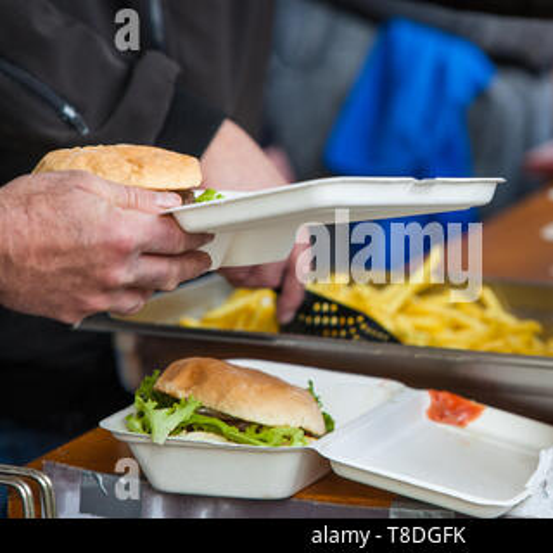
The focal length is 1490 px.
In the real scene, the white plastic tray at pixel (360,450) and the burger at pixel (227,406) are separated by 9.3 cm, point to point.
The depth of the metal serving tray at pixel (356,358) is 112.1 cm.
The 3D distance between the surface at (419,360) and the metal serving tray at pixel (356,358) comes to 5.1 cm.
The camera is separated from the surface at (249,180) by 114.7 cm.
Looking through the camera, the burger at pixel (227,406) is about 95.9 cm away.
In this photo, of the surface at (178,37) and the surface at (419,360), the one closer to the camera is the surface at (419,360).
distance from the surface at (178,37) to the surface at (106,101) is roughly 23.5 cm
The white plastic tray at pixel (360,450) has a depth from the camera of 98.1 cm.
